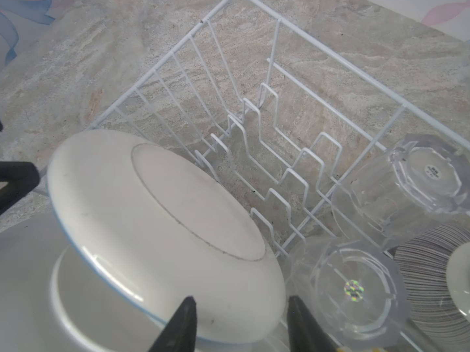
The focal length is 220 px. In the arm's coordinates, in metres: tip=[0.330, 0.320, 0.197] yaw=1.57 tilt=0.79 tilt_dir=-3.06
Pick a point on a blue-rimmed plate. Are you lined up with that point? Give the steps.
Blue-rimmed plate: at (154, 225)
Going straight down, the gripper lands at: (243, 298)
Gap right in the picture ≈ -0.046 m
Gap up in the picture ≈ 0.036 m
Picture right, in the arm's axes = (cos(yaw), sin(yaw)) = (cos(1.57), sin(1.57)) = (0.001, 1.000)
Picture up, in the arm's axes = (-sin(yaw), cos(yaw)) = (-1.000, 0.001)
Move = gap right × picture right + gap up × picture up = -0.046 × (0.001, 1.000) + 0.036 × (-1.000, 0.001) = (-0.036, -0.046) m
Target = tip + move = (0.330, 0.320) + (-0.036, -0.046) = (0.294, 0.274) m
Distance to move = √((-0.036)² + (-0.046)²) = 0.058 m
Lined up (within 0.02 m)? 0.058 ≥ 0.02, so no
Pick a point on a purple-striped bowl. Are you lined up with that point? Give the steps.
Purple-striped bowl: at (427, 279)
Going straight down, the gripper lands at: (243, 298)
Gap right in the picture ≈ 0.157 m
Gap up in the picture ≈ 0.004 m
Picture right, in the arm's axes = (cos(yaw), sin(yaw)) = (cos(1.57), sin(1.57)) = (0.001, 1.000)
Picture up, in the arm's axes = (-sin(yaw), cos(yaw)) = (-1.000, 0.001)
Move = gap right × picture right + gap up × picture up = 0.157 × (0.001, 1.000) + 0.004 × (-1.000, 0.001) = (-0.004, 0.157) m
Target = tip + move = (0.330, 0.320) + (-0.004, 0.157) = (0.326, 0.477) m
Distance to move = √((-0.004)² + 0.157²) = 0.157 m
Lined up (within 0.02 m)? 0.157 ≥ 0.02, so no
